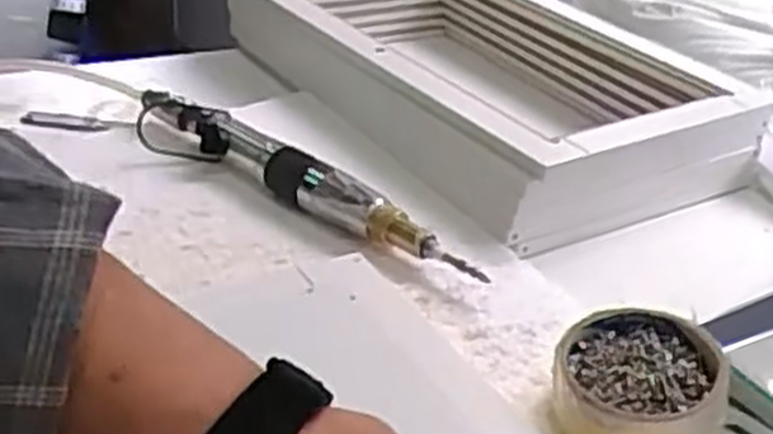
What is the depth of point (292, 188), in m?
0.620
